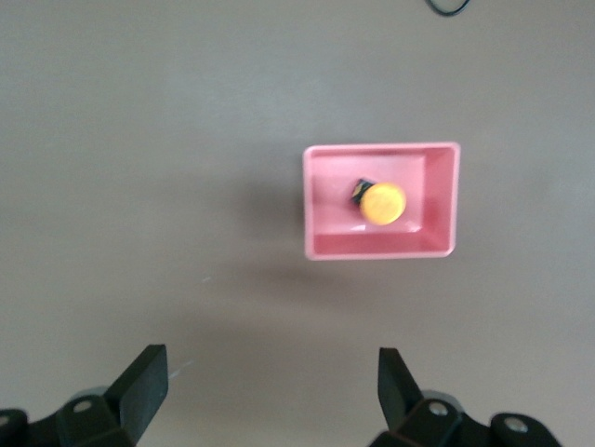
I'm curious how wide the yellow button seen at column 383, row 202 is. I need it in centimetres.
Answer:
Something like 4.0 centimetres.
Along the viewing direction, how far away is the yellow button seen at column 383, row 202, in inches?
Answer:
Estimated at 13.1 inches.
